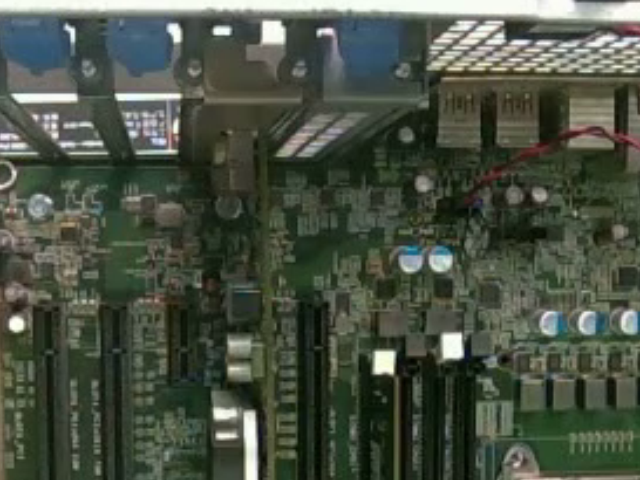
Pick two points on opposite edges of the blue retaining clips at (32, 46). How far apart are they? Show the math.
Real size ≈ 1.2 cm
Edges: (1, 46), (69, 46)
Apparent size = 69 - 1 = 68 px
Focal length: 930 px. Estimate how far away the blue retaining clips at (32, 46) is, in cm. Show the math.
Distance = focal length * real size / apparent size = 930 * 1.2 / 68 = 16.4 cm
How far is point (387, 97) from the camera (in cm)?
18.2
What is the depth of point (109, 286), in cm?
28.9
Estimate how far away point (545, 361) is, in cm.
29.9
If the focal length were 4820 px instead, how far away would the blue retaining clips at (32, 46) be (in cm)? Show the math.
Distance = focal length * real size / apparent size = 4820 * 1.2 / 68 = 85.1 cm
